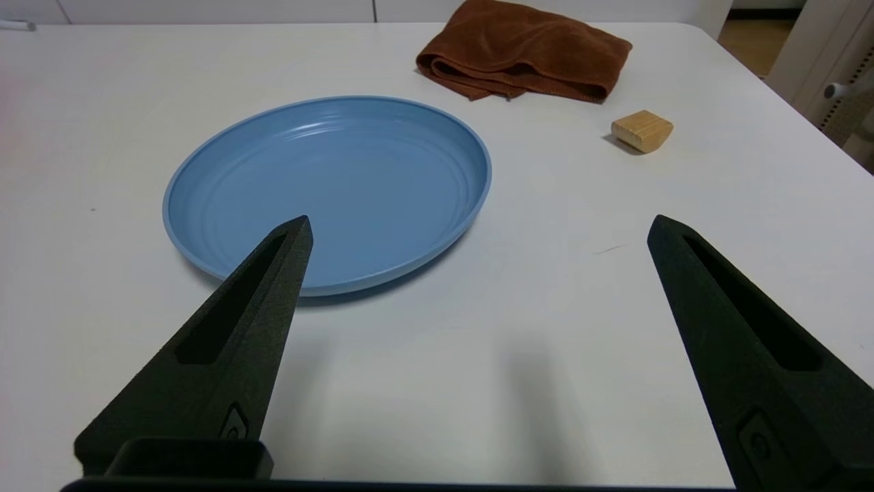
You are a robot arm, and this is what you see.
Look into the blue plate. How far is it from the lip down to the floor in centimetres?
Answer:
2.3
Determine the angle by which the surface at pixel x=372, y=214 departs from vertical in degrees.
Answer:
88
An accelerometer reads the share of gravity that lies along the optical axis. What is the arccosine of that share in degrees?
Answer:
46
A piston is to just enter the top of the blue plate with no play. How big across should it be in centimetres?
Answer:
19.1
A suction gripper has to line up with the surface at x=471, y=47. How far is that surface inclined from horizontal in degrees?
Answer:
28
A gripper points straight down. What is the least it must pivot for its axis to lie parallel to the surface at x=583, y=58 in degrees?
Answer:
38
